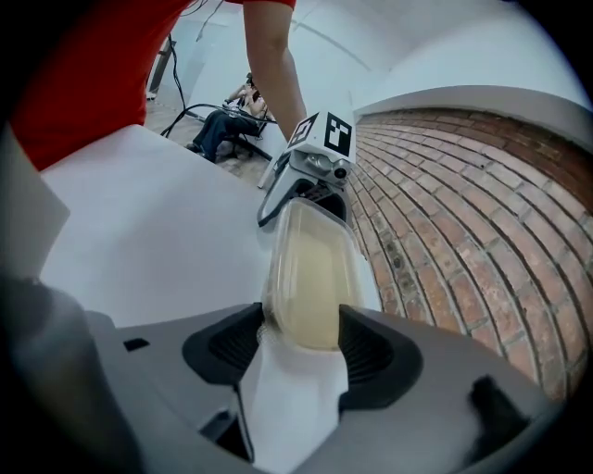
Out of the point at [219, 281] and the point at [231, 135], closest to the camera is the point at [219, 281].
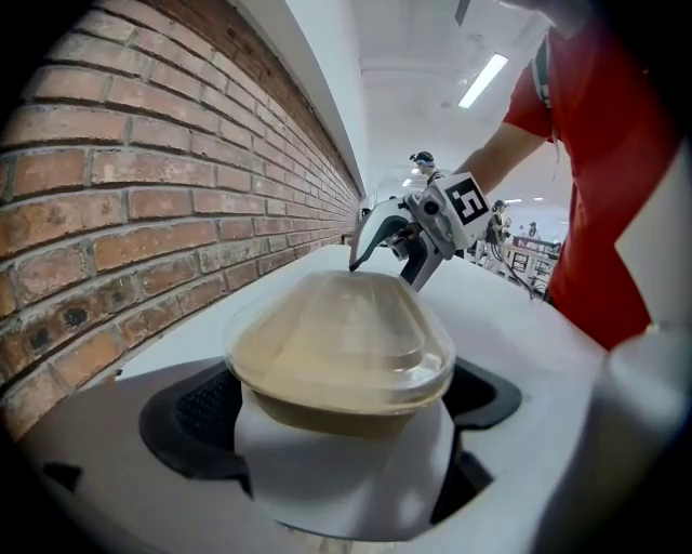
Out of the point at [377, 141] and the point at [201, 223], closest to the camera is the point at [201, 223].
